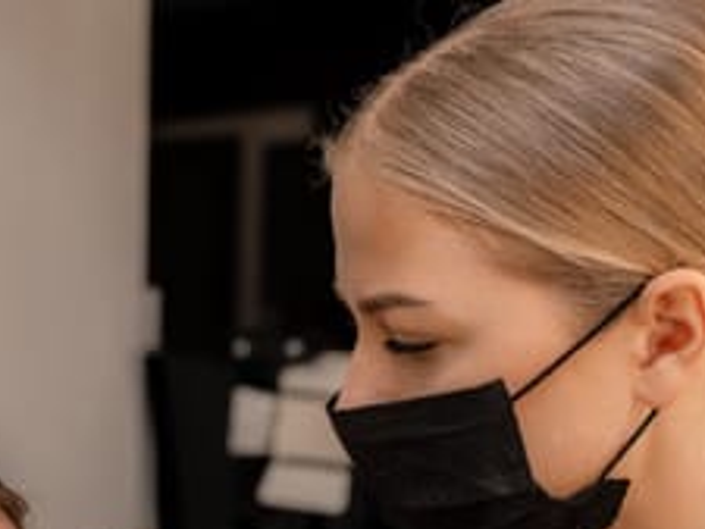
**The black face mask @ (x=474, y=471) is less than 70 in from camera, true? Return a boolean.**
True

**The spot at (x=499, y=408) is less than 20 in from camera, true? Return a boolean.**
False

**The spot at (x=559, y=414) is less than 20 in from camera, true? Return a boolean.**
False

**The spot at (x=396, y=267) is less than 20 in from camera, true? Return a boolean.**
False

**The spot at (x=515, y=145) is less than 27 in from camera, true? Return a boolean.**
False

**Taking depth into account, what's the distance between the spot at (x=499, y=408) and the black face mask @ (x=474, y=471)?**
0.039 m.

